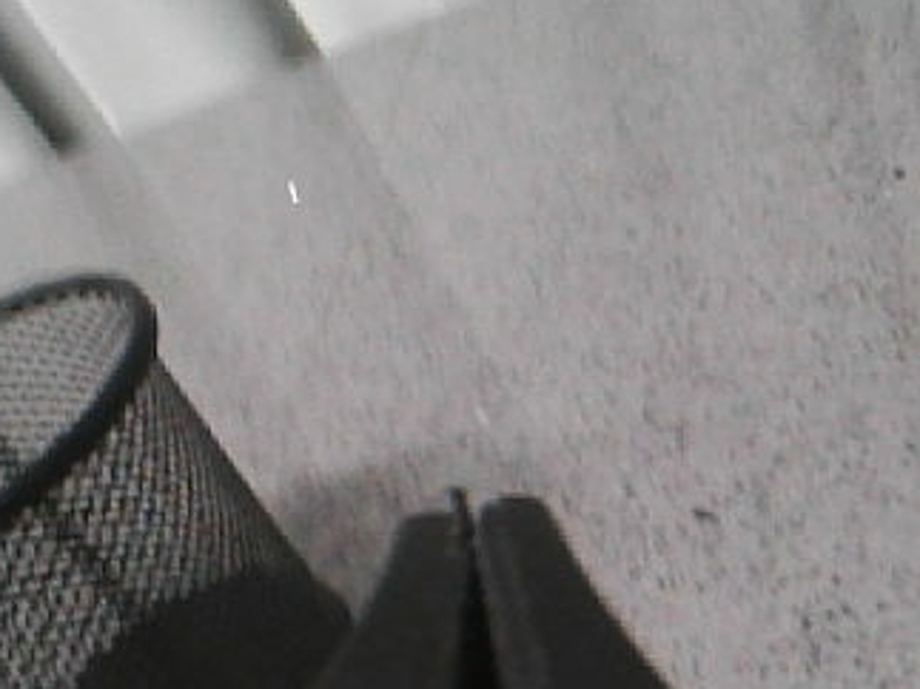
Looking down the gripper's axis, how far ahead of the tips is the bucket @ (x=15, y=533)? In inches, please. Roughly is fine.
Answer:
About 4 in, forward only.
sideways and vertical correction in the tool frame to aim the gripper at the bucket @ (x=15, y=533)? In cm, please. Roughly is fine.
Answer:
You'd move 8 cm left and 6 cm down.
